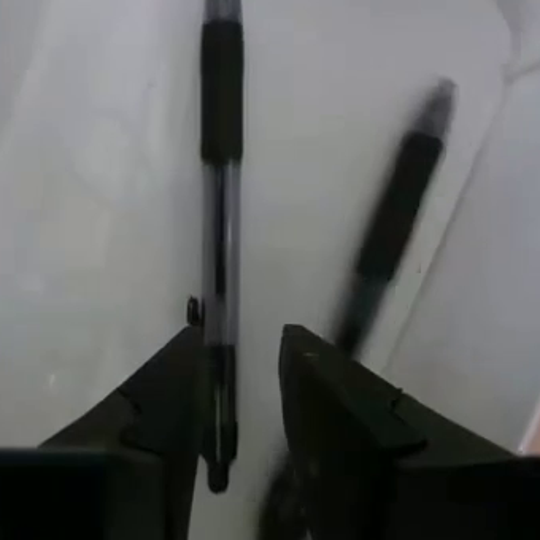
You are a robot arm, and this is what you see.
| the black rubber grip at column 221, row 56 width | 1.0cm |
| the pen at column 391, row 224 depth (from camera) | 14.3cm |
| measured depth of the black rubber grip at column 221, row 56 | 13.3cm |
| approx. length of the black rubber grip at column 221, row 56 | 3.6cm |
